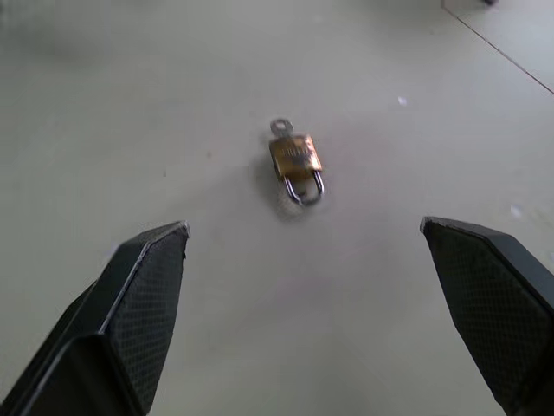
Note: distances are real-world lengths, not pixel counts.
As the crow flies, the point at x=202, y=154 to the point at x=132, y=270 is 11.9 centimetres.
As the crow flies, the point at x=467, y=321 to the point at x=241, y=142 is 13.6 centimetres.
As the crow flies, the point at x=445, y=226 to the point at x=140, y=305 is 7.6 centimetres.
The camera depth at the point at x=132, y=270 is 6.7 centimetres.
The distance from the camera to the point at x=140, y=305 is 6.7 centimetres.
By my estimate, the point at x=241, y=142 is 18.3 centimetres from the camera.
The z-distance from the camera to the point at x=467, y=321 is 7.8 centimetres.
